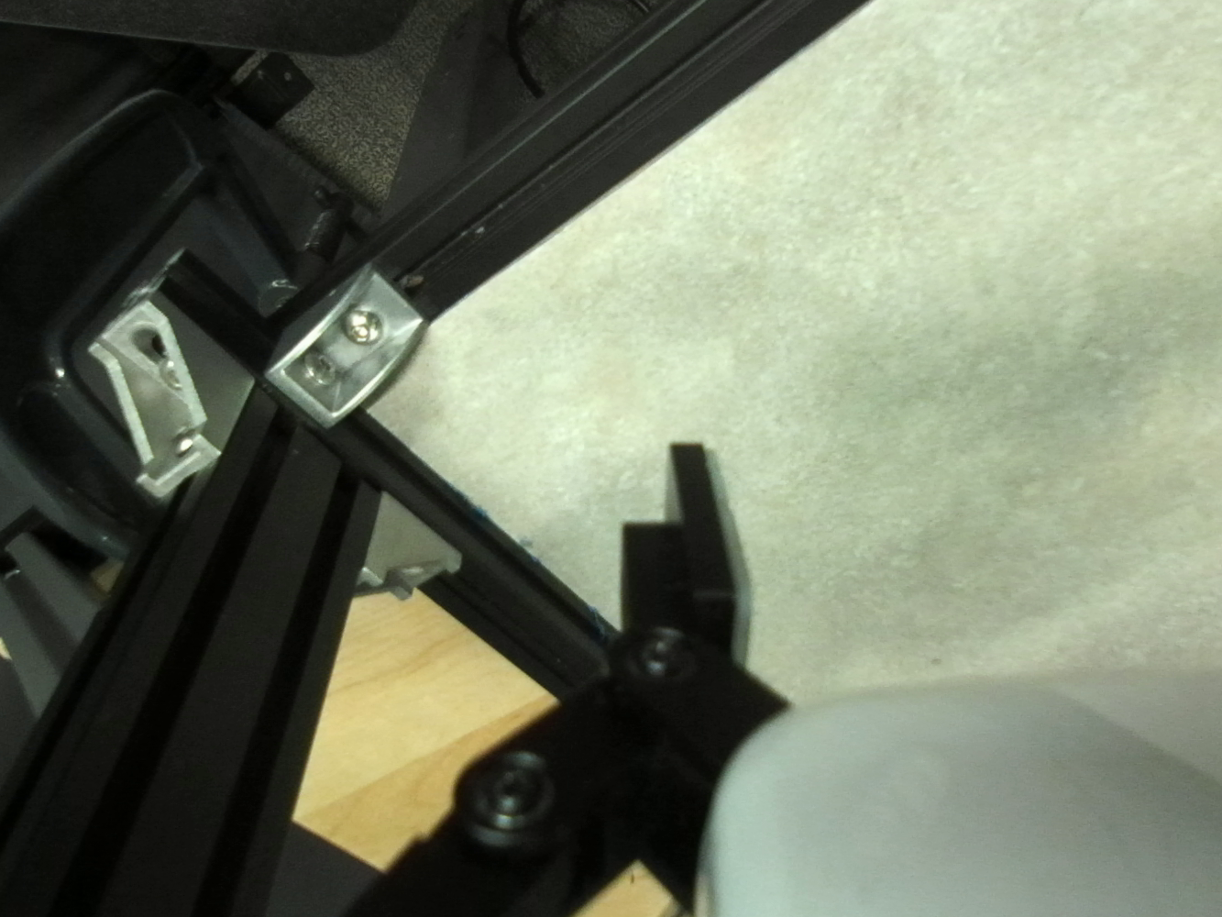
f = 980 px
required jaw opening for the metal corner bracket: 0.020 m
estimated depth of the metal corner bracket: 0.226 m
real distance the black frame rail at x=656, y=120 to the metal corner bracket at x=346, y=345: 0.086 m
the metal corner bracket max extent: 0.035 m
